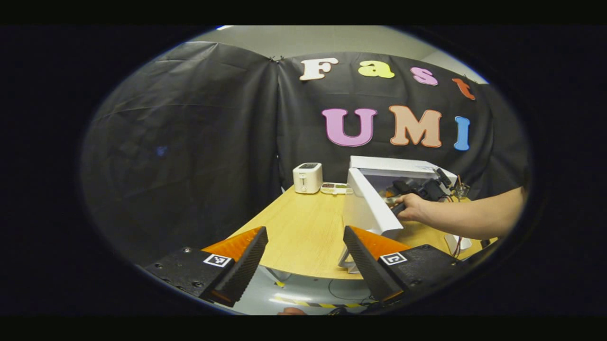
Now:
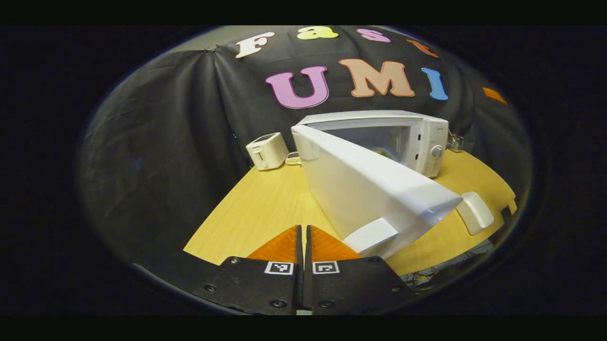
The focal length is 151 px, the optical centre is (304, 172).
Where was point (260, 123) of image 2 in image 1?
[305, 151]
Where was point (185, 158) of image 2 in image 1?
[234, 165]
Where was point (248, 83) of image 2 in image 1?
[305, 108]
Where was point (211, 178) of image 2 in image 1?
[251, 188]
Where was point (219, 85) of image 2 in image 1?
[277, 106]
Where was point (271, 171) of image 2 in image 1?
[307, 195]
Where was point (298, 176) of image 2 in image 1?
[331, 204]
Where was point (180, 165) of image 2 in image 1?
[228, 170]
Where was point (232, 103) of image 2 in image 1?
[285, 125]
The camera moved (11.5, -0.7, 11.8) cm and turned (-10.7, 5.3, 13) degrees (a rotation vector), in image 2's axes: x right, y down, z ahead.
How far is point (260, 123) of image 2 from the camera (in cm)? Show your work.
Same point in image 1: (305, 151)
Lens distortion: too large to triangulate
Depth by eye ≈ 76.9 cm
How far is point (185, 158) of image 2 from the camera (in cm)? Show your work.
Same point in image 1: (234, 165)
Lens distortion: too large to triangulate
Depth by eye ≈ 52.5 cm
